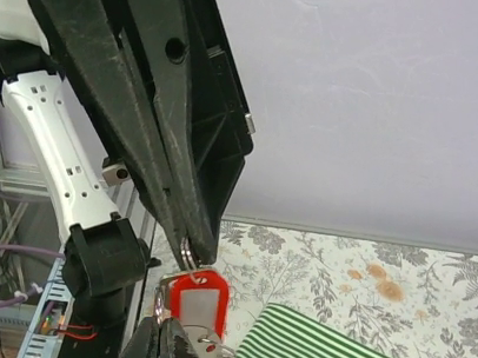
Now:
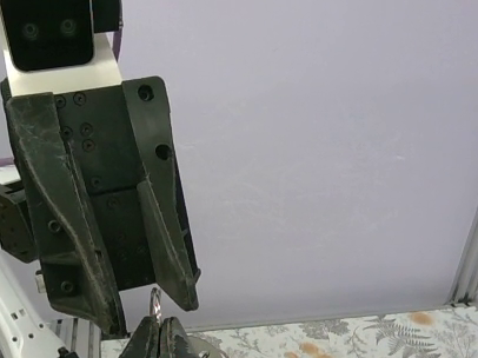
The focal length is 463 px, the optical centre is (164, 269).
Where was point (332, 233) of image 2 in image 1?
[446, 150]
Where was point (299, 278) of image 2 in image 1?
[389, 193]
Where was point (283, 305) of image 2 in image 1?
[360, 218]
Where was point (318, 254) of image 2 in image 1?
[420, 171]
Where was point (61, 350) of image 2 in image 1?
[114, 214]
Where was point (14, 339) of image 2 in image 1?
[67, 195]
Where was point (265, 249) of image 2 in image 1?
[361, 151]
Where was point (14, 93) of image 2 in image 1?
moved
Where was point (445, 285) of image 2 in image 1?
out of view
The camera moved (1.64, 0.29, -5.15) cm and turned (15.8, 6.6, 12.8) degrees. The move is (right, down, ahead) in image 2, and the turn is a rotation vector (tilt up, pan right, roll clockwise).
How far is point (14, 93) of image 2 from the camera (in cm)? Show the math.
Same point in image 1: it moved, so can't triangulate
Estimated depth ≈ 22.6 cm
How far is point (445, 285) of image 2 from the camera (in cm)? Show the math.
Same point in image 1: out of view, so can't triangulate
Estimated depth ≈ 92.0 cm
